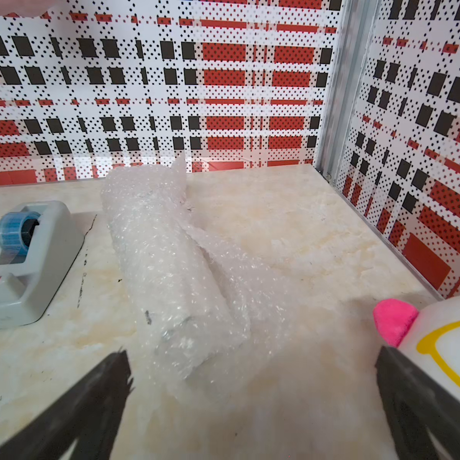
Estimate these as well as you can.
side shift to align with the blue-cored tape roll at <15, 225> (cm; positive means right):
-22
